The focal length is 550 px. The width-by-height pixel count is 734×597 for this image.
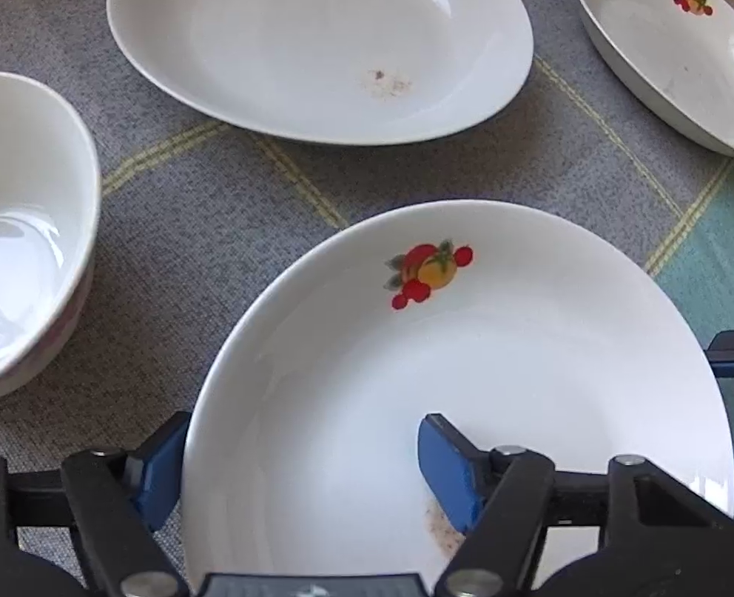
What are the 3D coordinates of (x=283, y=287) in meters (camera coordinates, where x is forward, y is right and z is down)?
(0.141, -0.021, -0.003)

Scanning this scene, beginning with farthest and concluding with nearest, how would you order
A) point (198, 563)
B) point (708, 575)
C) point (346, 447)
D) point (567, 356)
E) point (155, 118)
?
point (155, 118) > point (567, 356) > point (346, 447) > point (198, 563) > point (708, 575)

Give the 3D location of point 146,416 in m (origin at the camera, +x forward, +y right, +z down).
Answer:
(0.155, -0.066, 0.036)

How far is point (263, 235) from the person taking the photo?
186 mm

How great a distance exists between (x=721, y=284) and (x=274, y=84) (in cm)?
22.3

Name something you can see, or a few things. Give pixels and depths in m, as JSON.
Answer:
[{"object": "larger plate", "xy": [318, 18], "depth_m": 0.226}, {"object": "grey cloth", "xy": [200, 166], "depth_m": 0.191}]

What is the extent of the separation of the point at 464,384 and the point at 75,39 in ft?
0.703

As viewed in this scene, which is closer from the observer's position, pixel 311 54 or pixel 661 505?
pixel 661 505

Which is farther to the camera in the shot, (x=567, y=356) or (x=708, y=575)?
(x=567, y=356)

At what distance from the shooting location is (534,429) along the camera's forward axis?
0.543 feet

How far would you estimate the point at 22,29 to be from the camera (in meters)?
0.199

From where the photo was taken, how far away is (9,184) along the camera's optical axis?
15.6cm

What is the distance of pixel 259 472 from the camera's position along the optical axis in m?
0.137

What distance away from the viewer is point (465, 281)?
168 millimetres

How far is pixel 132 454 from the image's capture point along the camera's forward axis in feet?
0.347

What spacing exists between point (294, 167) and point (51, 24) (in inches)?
5.50

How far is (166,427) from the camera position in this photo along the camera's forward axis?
12.4cm

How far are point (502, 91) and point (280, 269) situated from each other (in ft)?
0.354
